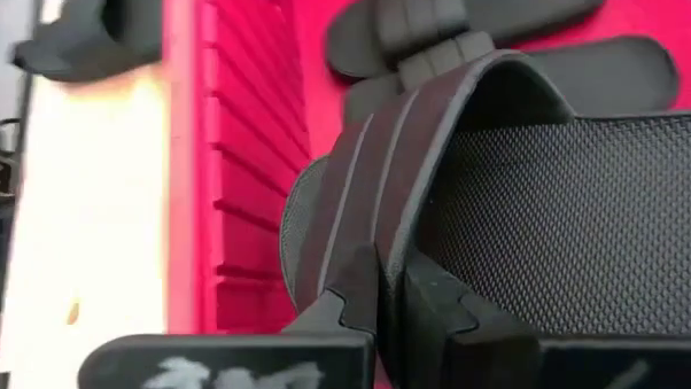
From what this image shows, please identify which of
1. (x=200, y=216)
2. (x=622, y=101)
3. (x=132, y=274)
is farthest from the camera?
(x=132, y=274)

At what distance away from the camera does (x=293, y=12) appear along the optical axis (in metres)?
0.447

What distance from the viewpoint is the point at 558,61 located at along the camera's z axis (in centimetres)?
32.9

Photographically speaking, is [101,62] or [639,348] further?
[101,62]

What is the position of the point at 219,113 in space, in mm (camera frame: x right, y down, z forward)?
(-71, -46, 208)

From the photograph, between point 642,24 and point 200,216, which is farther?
point 642,24

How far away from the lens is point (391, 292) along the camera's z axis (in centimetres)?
8.8

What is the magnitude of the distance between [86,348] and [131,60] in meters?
0.321

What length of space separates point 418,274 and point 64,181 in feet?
1.619

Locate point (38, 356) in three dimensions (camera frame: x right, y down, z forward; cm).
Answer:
(-31.2, 16.4, 37.5)

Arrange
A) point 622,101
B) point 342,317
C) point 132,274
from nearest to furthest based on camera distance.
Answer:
point 342,317, point 622,101, point 132,274

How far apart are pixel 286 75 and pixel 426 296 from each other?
325 millimetres

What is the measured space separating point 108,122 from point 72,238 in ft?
0.468

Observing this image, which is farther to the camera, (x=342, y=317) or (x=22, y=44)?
(x=22, y=44)

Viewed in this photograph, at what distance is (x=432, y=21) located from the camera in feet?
1.105

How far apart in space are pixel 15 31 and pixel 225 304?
2.005 feet

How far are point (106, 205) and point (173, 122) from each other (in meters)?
0.291

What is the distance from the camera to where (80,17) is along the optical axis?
425 millimetres

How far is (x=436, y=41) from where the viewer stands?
1.096 feet

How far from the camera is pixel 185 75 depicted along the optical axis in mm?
201

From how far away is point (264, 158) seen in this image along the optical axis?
260mm

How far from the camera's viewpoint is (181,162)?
183 millimetres

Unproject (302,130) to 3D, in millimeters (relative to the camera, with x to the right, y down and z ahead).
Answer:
(-43, -65, 375)
